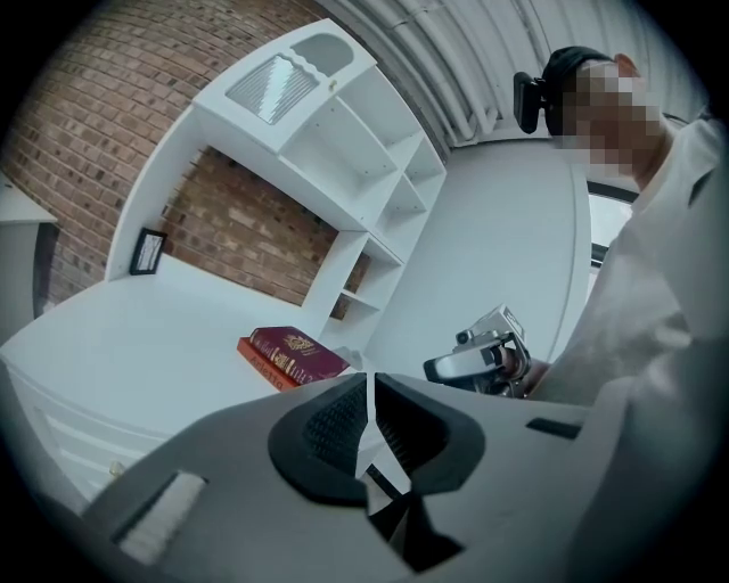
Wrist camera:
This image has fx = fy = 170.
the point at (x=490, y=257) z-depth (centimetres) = 88
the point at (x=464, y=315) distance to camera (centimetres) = 88
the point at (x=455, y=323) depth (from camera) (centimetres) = 90
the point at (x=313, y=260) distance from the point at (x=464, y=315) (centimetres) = 86
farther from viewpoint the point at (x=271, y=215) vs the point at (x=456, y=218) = point at (x=456, y=218)
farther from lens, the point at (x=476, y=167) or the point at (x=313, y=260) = point at (x=476, y=167)
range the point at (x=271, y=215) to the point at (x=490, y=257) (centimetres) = 117
